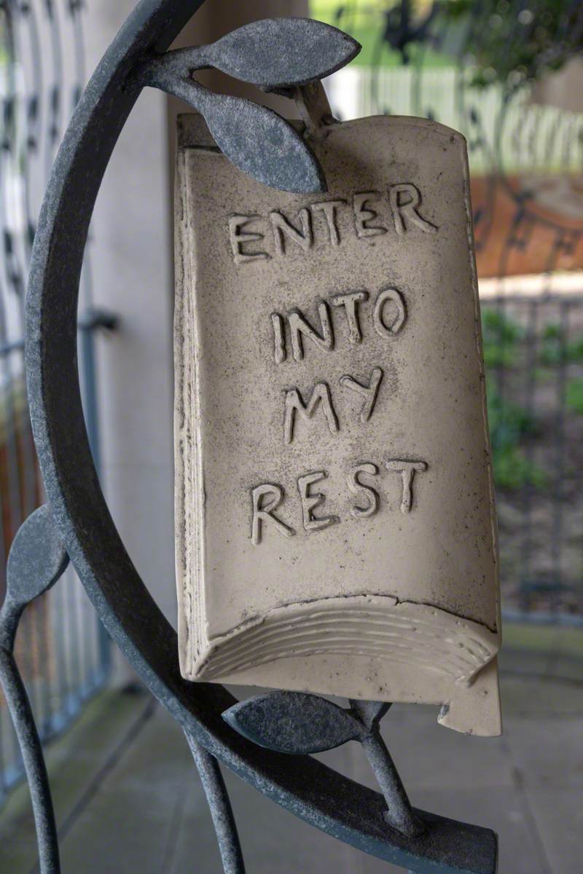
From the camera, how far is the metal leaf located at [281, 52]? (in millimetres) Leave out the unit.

545

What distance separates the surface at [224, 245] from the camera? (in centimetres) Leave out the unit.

57.2

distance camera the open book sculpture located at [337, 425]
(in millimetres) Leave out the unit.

562

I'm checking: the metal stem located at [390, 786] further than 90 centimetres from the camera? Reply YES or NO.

NO

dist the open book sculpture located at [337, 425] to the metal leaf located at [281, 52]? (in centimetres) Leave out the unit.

14.7

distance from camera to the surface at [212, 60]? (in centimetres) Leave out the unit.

55.9

